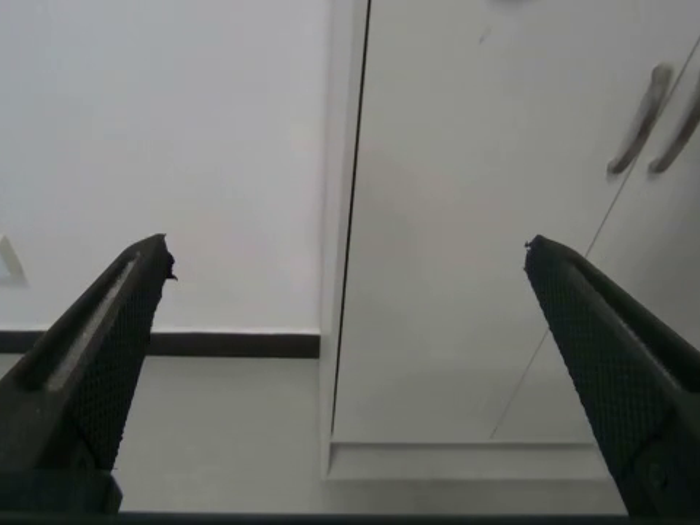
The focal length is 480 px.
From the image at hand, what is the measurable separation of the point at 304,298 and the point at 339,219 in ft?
1.34

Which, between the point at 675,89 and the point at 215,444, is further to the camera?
the point at 215,444

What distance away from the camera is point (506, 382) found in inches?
23.17

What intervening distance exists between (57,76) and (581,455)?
94.7cm

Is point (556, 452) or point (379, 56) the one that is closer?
point (379, 56)

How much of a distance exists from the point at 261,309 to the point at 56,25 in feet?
1.59

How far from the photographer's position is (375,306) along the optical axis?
18.55 inches

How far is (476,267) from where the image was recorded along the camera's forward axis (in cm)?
45.2

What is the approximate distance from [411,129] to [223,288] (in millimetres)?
498

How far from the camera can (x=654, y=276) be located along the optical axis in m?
0.48

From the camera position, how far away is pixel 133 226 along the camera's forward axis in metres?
0.67

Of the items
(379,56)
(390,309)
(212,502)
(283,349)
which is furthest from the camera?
(283,349)

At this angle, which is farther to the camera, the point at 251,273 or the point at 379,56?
the point at 251,273

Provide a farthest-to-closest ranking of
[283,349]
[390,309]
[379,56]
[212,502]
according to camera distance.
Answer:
1. [283,349]
2. [212,502]
3. [390,309]
4. [379,56]

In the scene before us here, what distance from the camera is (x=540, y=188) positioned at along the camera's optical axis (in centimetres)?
40.1

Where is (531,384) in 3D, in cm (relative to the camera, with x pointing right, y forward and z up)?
(21.9, 59.4, -14.8)

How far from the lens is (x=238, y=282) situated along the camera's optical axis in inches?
29.70

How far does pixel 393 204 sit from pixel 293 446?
1.720 feet

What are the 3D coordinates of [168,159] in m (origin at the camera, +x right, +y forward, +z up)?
(-0.243, 0.615, 0.137)

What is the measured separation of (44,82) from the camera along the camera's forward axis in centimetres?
54.0

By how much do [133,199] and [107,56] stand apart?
0.19 meters

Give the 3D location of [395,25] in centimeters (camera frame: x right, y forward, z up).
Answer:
(2.8, 30.4, 15.0)

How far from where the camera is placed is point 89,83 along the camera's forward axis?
21.53 inches
